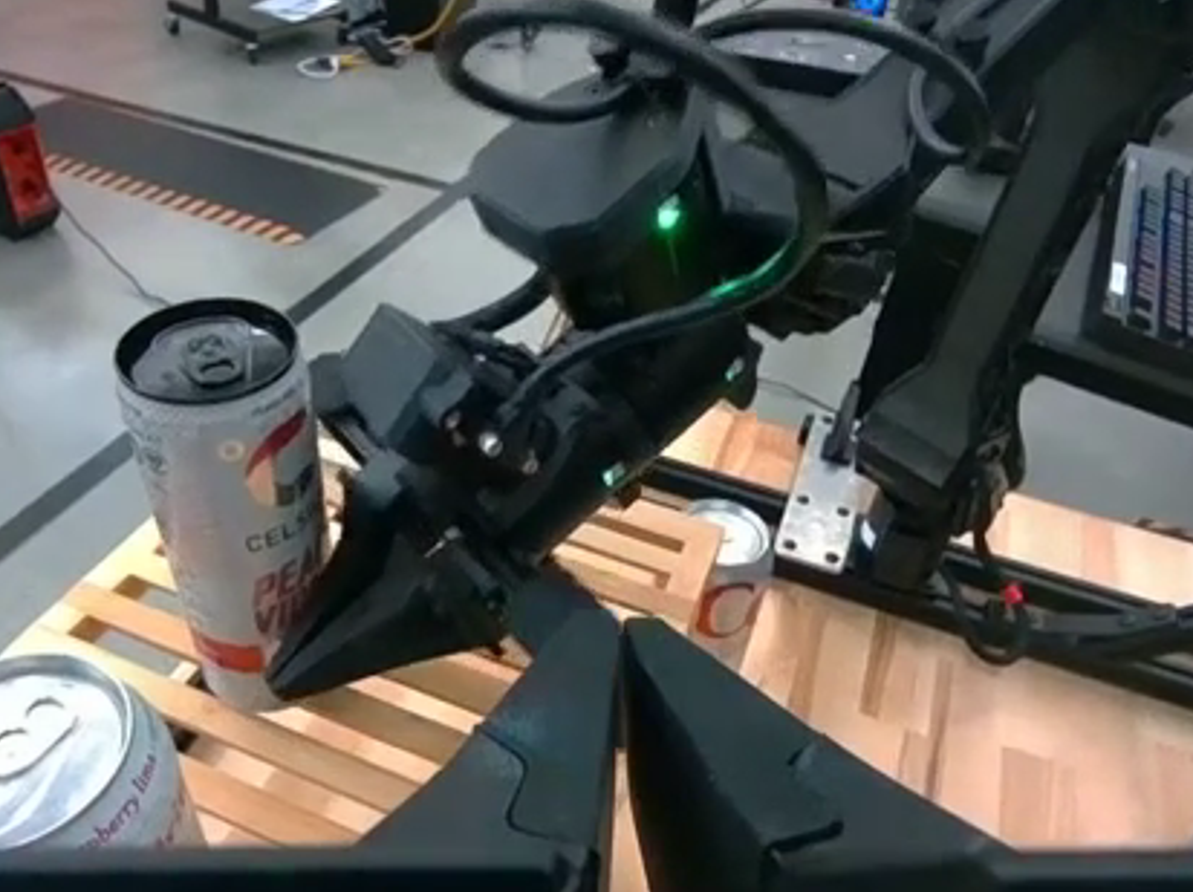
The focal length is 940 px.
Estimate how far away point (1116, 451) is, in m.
2.25
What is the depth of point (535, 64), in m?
4.23
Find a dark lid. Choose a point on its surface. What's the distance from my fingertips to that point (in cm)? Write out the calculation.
Where the fingertips would meet: pixel (621, 654), depth ≈ 11.0 cm
Dark lid: pixel (209, 350), depth ≈ 29.0 cm
Forward = object depth − fingertip depth = 29.0 − 11.0 = 18.0 cm
Right of the fingertips ≈ -11.1 cm
Down from the fingertips ≈ -6.3 cm
Distance = √(forward² + right² + down²) = √(18.0² + (-11.1)² + (-6.3)²) = 22.1 cm
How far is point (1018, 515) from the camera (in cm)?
73.8
